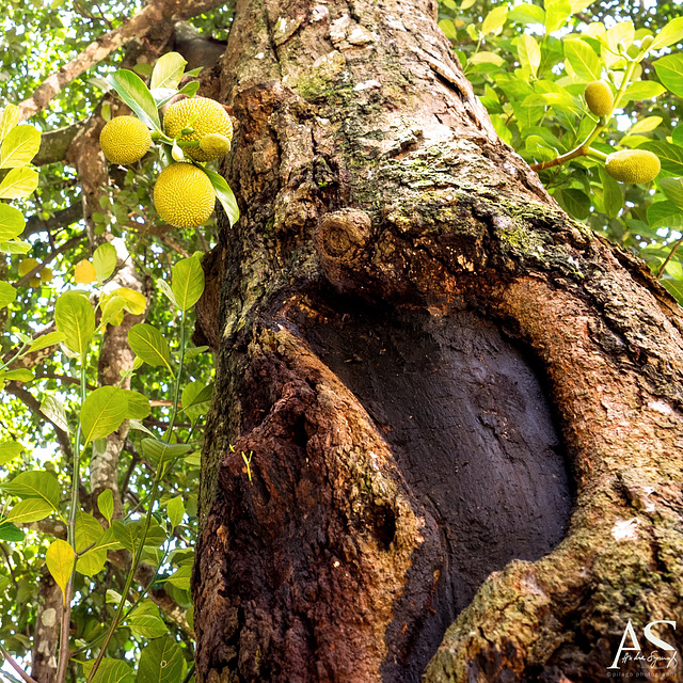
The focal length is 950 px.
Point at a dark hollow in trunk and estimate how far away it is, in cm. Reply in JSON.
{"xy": [451, 445], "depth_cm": 133.1}
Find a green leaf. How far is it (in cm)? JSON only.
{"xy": [75, 321], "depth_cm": 153.8}
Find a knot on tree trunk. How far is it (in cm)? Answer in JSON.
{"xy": [343, 243], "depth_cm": 138.4}
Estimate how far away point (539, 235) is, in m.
1.412
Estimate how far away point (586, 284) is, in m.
1.379
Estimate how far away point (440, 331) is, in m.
1.413
